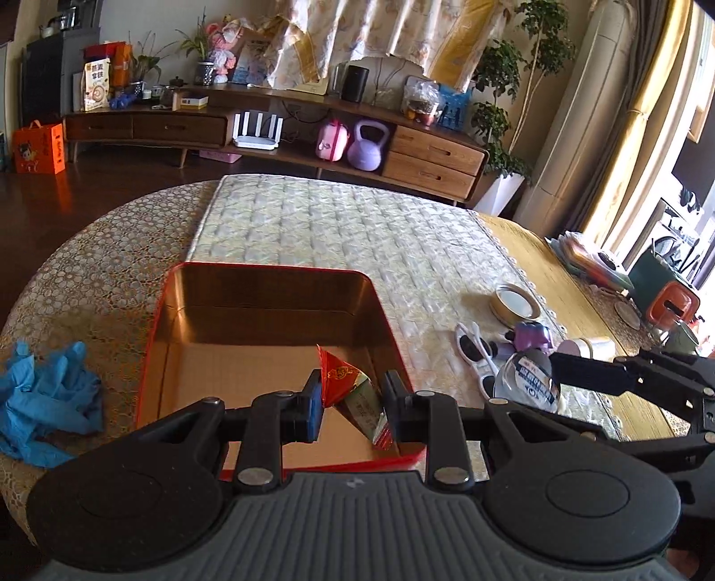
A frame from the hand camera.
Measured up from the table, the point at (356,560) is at 190 mm.
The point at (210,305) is 16 mm above the table.
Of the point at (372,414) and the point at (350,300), the point at (350,300) is lower.
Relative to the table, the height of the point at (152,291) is 0 mm.
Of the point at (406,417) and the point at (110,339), the point at (406,417) is higher.
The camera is 244 mm above the table.
